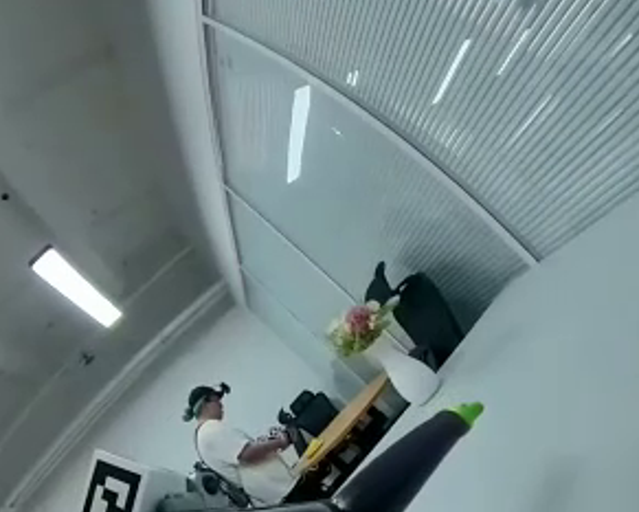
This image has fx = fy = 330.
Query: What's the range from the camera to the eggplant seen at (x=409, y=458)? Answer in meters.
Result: about 0.191 meters
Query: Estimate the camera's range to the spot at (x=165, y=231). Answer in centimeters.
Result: about 421.0 centimeters
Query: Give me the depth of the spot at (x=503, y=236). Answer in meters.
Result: about 0.998 meters
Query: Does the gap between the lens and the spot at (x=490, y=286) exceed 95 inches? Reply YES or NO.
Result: NO
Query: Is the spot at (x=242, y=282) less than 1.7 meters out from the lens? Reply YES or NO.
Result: NO
